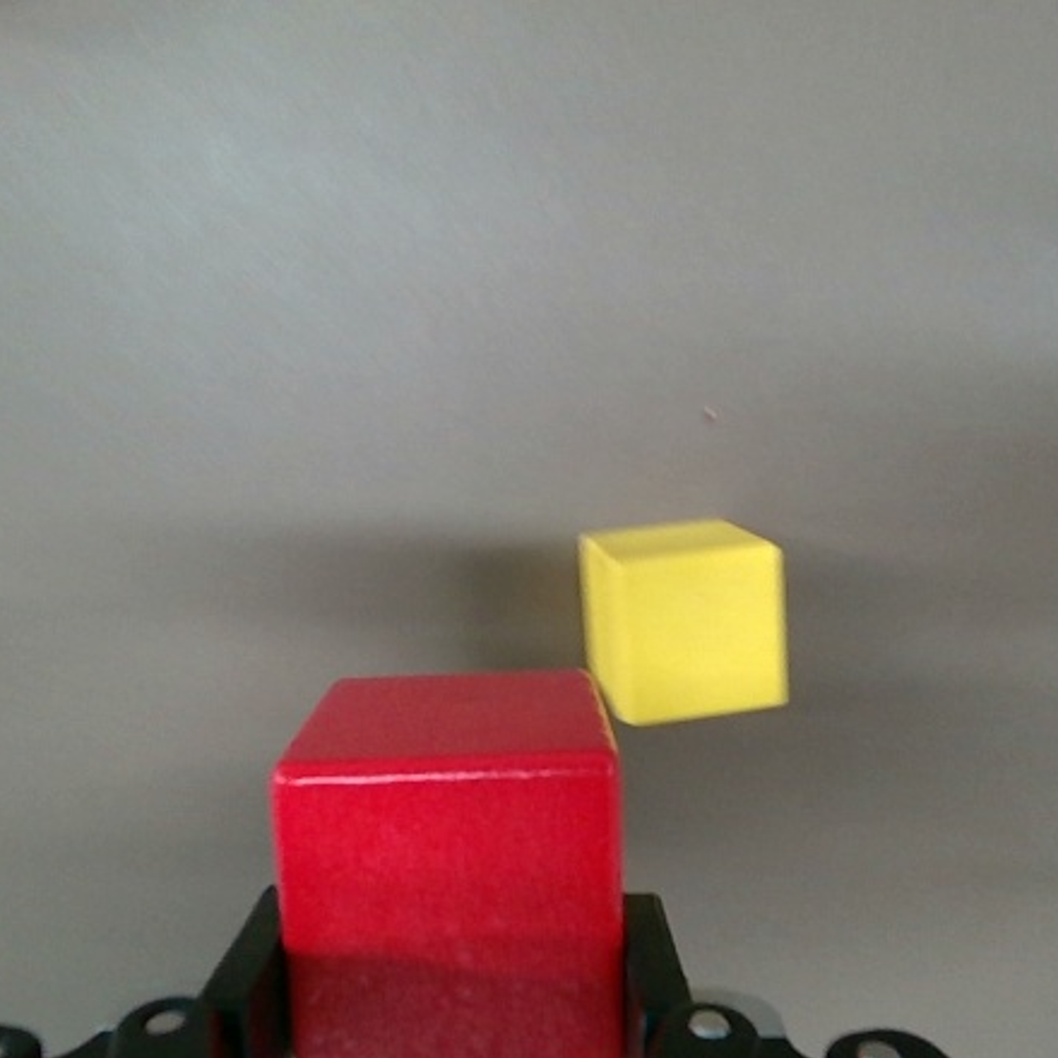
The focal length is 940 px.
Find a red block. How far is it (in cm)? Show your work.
Position in the image: (446, 806)
Edge pixels: (280, 881), (619, 868)
Span in pixels = √((619 − 280)² + (881 − 868)²) = 339 px
Real span ≈ 4.9 cm
Distance = focal length × real span ÷ span in pixels = 940 × 4.9 ÷ 339 = 13.6 cm
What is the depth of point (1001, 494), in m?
0.32
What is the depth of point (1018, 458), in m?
0.31
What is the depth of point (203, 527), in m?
0.29
